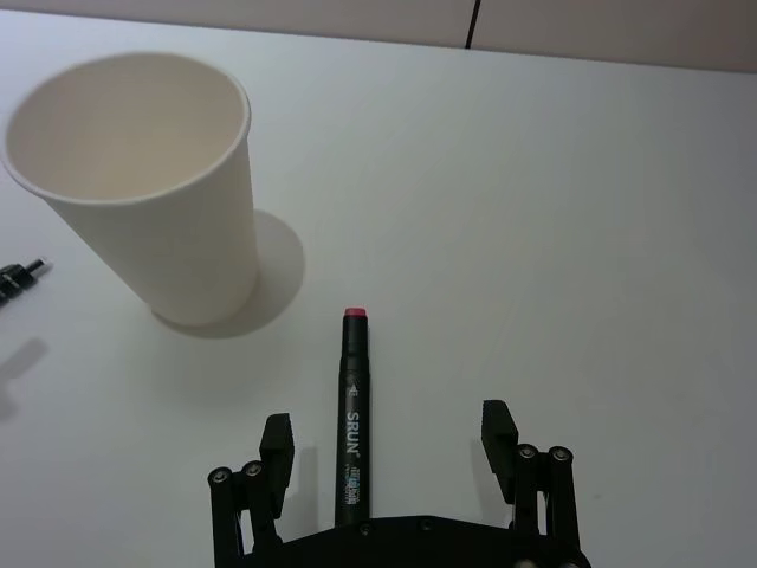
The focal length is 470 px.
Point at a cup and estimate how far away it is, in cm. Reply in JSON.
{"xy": [142, 178], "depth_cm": 23.2}
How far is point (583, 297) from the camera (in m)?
0.298
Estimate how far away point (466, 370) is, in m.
0.266
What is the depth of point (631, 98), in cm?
40.3
